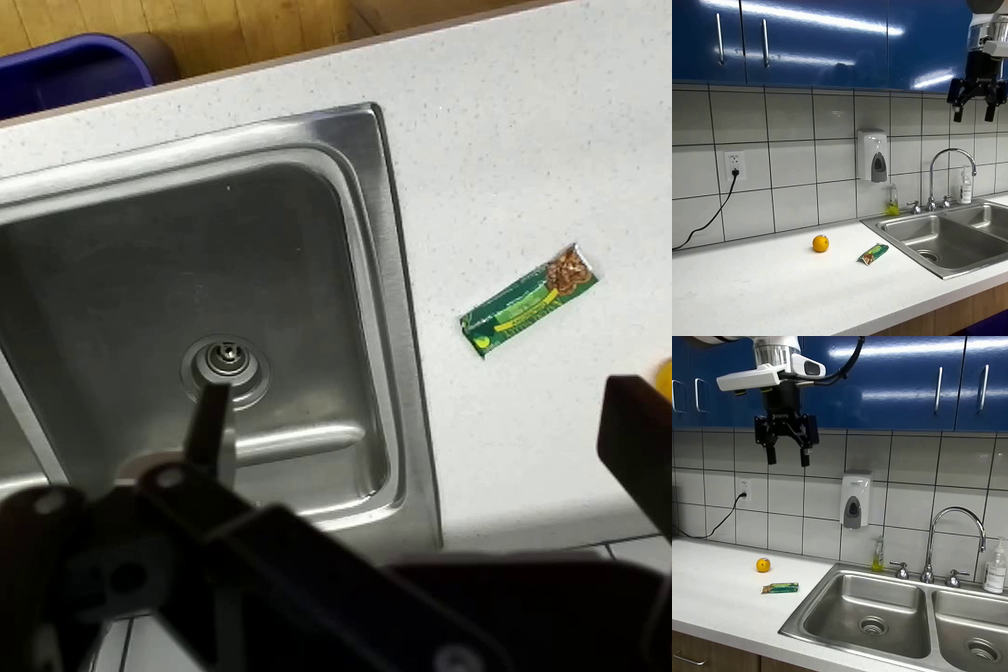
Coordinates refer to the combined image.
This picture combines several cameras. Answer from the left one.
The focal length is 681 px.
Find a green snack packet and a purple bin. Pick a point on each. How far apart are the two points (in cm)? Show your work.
Green snack packet: pixel (530, 302), depth ≈ 65.8 cm
Purple bin: pixel (58, 87), depth ≈ 91.4 cm
Difference in the image plane ≈ 61.8 cm
Depth difference = 91.4 − 65.8 = 25.6 cm
Straight-line distance = √(difference in the image plane² + depth difference²) = √(61.8² + 25.6²) = 66.9 cm
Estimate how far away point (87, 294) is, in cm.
79.1
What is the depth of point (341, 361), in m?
0.838
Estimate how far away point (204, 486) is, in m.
0.110
